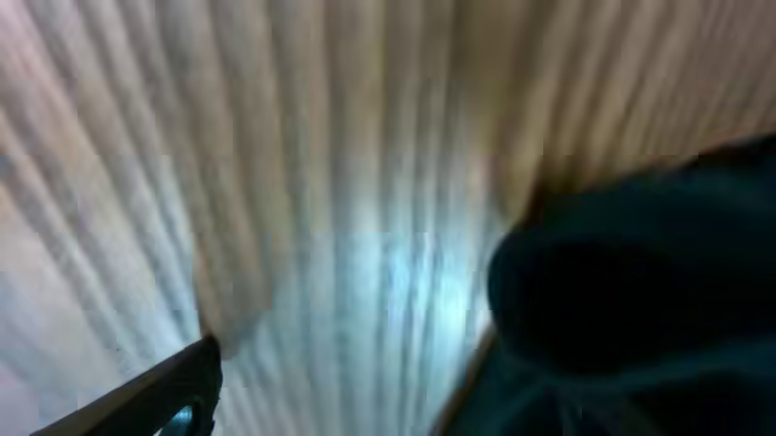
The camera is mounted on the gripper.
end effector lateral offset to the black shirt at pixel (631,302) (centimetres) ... 4.7 to the right
